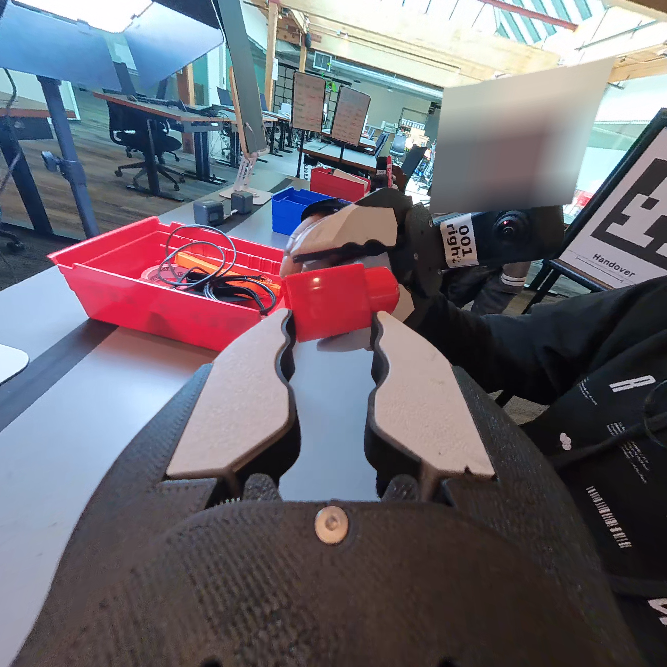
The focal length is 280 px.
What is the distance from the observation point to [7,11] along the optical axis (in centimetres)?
37.6

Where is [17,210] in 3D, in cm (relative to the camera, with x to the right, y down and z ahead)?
(-232.8, -90.6, 206.4)

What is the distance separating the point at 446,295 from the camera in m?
1.109

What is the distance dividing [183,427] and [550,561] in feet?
0.266

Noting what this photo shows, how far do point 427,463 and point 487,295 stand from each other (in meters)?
1.119

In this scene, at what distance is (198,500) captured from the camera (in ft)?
0.186

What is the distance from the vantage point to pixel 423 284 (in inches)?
8.60

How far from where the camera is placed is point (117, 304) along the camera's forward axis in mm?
396

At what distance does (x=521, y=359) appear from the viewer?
16.29 inches

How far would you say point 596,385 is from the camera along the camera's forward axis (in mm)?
320

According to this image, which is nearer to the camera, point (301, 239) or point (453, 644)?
point (453, 644)

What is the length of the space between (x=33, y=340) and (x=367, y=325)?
484 millimetres

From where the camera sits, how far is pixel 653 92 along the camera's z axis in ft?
13.893

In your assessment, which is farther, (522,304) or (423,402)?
(522,304)

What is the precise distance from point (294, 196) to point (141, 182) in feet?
10.391

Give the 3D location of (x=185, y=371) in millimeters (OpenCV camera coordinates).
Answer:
(-207, 53, 392)

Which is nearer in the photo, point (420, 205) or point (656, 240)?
point (420, 205)

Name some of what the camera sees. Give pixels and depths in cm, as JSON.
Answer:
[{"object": "grey table", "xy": [90, 379], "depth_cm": 35.0}, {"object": "blue bin", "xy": [288, 209], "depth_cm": 81.3}, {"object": "red tray", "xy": [108, 285], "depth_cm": 37.2}]
